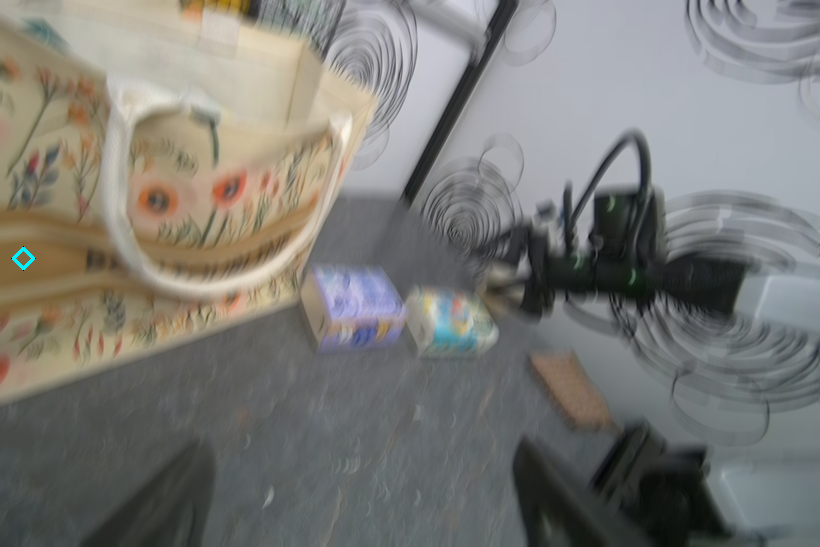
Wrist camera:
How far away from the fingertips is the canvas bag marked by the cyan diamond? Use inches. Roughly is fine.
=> About 12 inches
